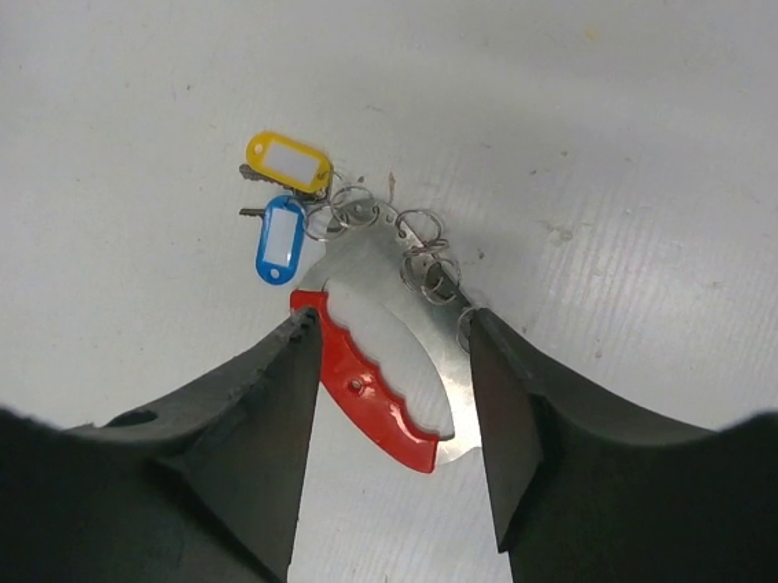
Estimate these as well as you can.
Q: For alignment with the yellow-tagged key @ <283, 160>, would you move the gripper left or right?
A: left
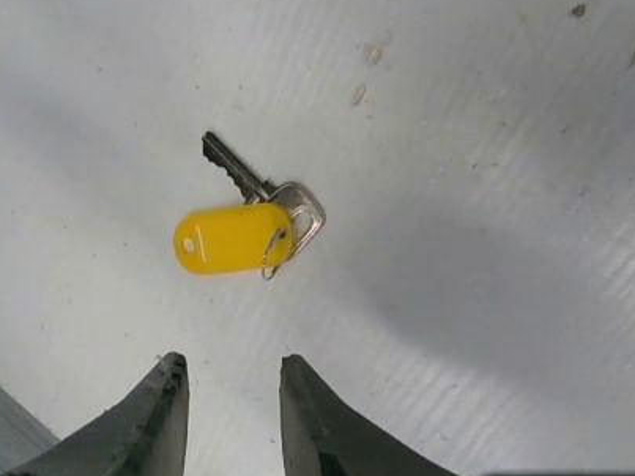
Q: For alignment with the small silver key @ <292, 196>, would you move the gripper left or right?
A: right
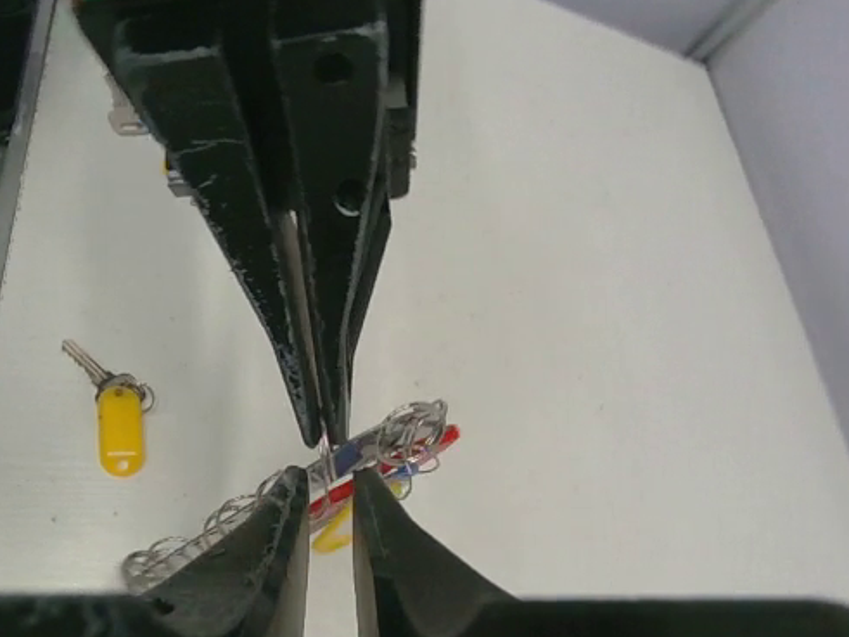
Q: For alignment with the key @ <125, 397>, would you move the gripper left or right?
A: left
